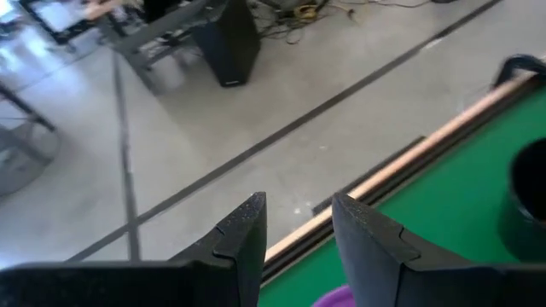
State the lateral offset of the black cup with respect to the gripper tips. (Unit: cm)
right 24.8

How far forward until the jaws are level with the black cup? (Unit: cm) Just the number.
15.0

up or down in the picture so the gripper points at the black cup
down

